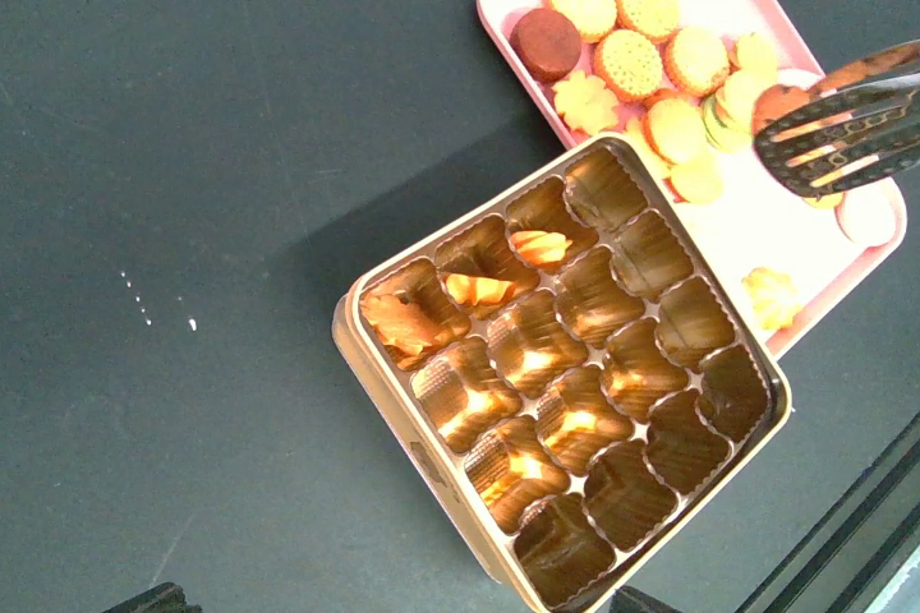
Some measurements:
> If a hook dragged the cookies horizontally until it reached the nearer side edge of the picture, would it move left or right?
Right.
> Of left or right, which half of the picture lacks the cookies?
Left.
